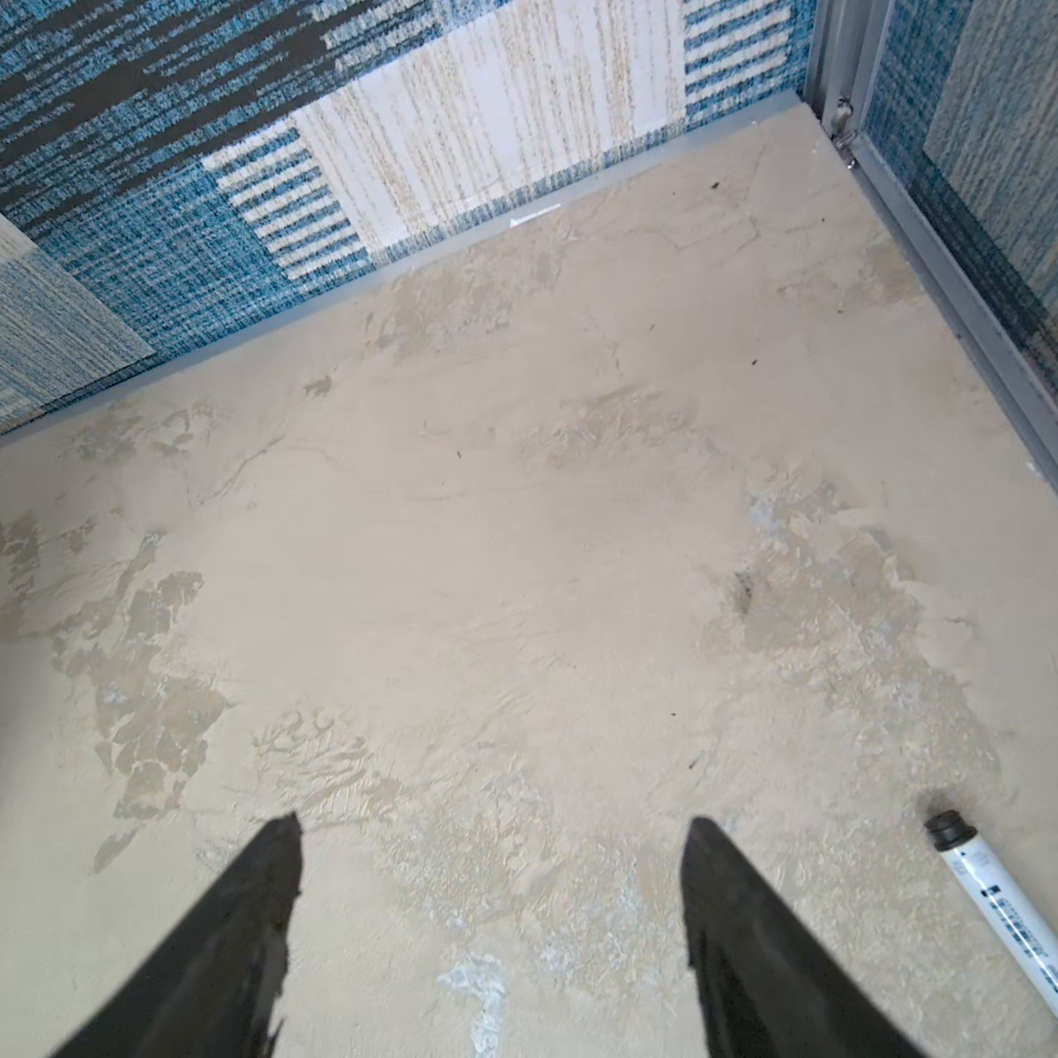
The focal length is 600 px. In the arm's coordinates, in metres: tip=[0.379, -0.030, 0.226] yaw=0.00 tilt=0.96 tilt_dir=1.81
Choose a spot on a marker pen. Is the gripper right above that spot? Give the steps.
Marker pen: pixel (1017, 935)
Where the gripper would land: (626, 839)
Offset right in the picture ≈ 0.138 m
Offset up in the picture ≈ -0.029 m
Picture right, in the arm's axes = (cos(yaw), sin(yaw)) = (cos(0.00), sin(0.00)) = (1.000, 0.000)
Picture up, in the arm's axes = (-sin(yaw), cos(yaw)) = (0.000, 1.000)
Move = offset right × picture right + offset up × picture up = 0.138 × (1.000, 0.000) + (-0.029) × (0.000, 1.000) = (0.138, -0.029) m
Goal = tip + move = (0.379, -0.030) + (0.138, -0.029) = (0.517, -0.059) m
Length of the move = √(0.138² + (-0.029)²) = 0.141 m
Lined up (within 0.02 m)? 0.141 ≥ 0.02, so no
